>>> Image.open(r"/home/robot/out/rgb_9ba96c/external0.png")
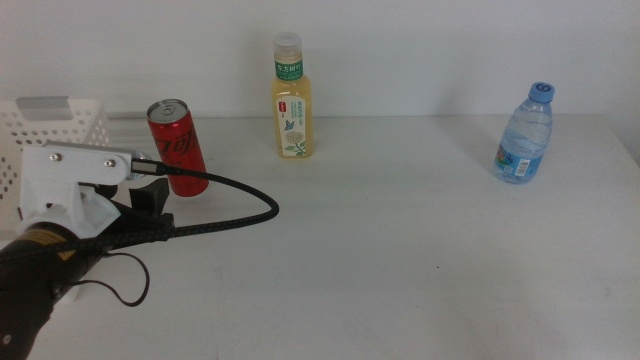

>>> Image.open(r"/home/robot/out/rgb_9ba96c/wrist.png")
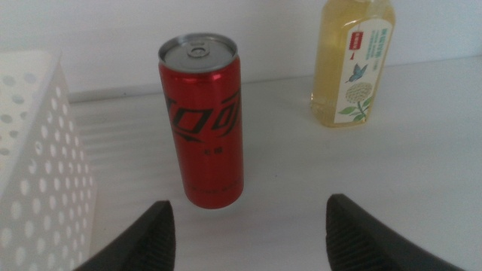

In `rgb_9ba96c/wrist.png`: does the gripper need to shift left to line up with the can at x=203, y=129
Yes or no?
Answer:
yes
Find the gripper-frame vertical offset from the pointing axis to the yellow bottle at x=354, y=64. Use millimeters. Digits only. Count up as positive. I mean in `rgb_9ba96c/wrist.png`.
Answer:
18
